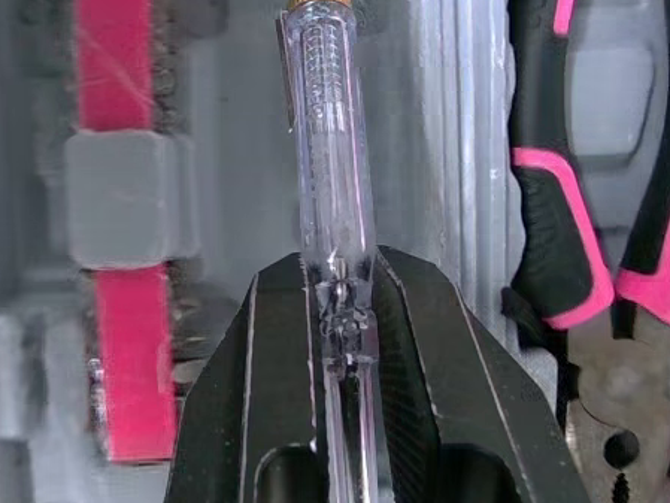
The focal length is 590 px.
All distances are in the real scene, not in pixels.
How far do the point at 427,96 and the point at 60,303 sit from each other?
9.9cm

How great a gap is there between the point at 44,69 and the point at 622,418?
166mm

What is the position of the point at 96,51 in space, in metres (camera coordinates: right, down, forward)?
(-0.053, -0.044, 0.124)

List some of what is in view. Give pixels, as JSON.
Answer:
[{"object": "clear-bodied test screwdriver", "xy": [327, 129]}]

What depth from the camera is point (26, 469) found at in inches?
5.58

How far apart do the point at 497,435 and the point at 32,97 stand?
126 millimetres

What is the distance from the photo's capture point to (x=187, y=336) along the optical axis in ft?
0.46

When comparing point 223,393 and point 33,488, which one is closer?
point 223,393

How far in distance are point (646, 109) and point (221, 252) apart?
0.11 meters

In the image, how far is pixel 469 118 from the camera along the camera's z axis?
0.438ft

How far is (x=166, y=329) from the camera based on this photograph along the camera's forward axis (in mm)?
135

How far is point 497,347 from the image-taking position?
7.3cm

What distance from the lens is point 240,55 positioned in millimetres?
137

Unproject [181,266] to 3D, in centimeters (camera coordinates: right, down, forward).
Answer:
(-3.7, 0.4, 13.8)

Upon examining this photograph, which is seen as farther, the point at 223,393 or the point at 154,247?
the point at 154,247

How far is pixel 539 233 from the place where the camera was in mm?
143

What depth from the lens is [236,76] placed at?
13.7cm

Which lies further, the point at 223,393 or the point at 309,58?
the point at 309,58
